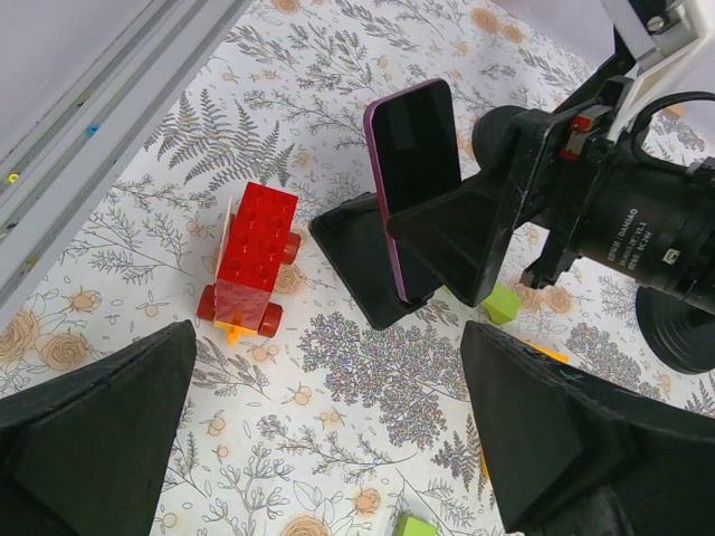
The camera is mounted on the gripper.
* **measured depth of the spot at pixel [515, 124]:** 20.5 centimetres
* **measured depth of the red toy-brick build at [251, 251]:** 26.8 centimetres
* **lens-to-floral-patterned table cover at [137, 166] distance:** 39.6 centimetres
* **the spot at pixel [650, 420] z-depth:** 7.4 centimetres
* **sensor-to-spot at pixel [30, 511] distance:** 6.7 centimetres
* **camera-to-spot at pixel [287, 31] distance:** 49.6 centimetres
